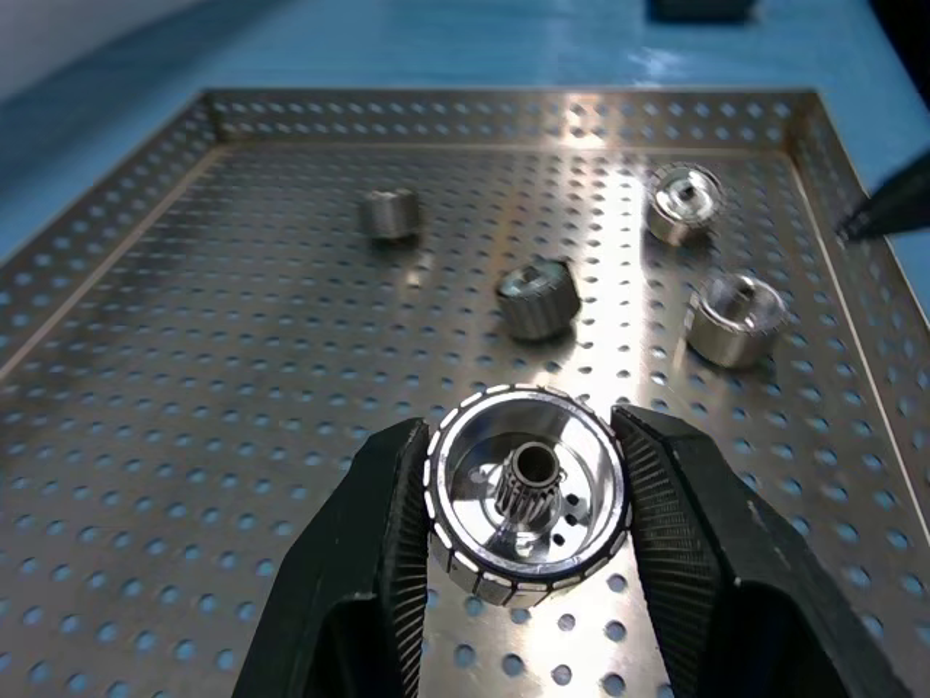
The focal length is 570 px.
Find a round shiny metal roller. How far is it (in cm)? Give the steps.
Pixel: (525, 480)
Endpoints: (513, 385), (538, 602)
Size in the image = sqrt((538 - 513)**2 + (602 - 385)**2) = 218 px
Real size ~ 3.7 cm
Distance from the camera = focal length * real size / size in the image = 570 * 3.7 / 218 = 9.7 cm
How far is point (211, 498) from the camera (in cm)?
22.5
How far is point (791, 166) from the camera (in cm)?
34.5
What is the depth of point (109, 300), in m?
0.314
